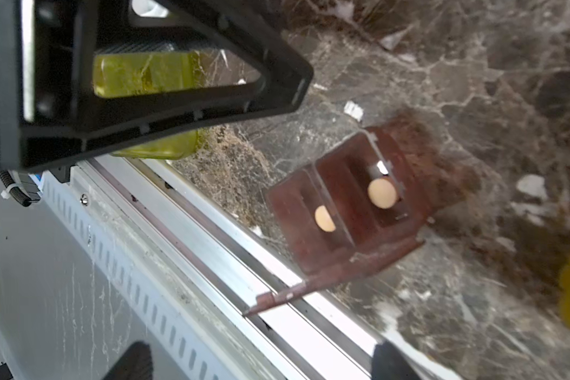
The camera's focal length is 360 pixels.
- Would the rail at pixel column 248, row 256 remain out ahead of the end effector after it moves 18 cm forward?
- No.
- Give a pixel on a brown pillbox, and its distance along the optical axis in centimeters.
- column 354, row 199, 13.6 cm
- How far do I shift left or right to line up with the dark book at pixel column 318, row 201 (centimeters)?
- I can't see the dark book here.
